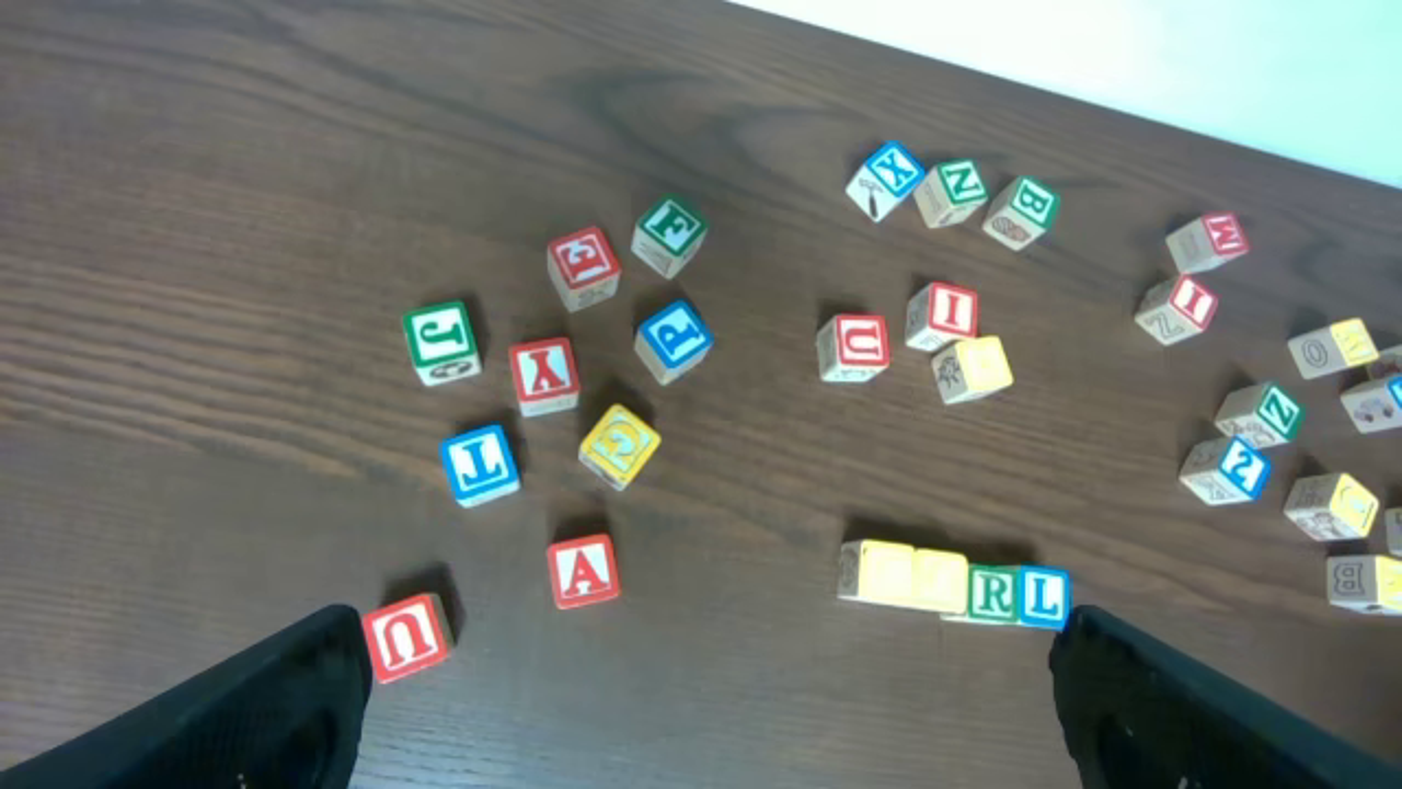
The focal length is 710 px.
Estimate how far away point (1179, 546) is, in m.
0.439
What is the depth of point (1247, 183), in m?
0.532
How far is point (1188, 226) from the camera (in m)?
0.483
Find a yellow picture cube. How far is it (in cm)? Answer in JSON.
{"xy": [971, 362], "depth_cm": 40.7}
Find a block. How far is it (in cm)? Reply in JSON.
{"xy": [441, 338], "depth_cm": 34.9}
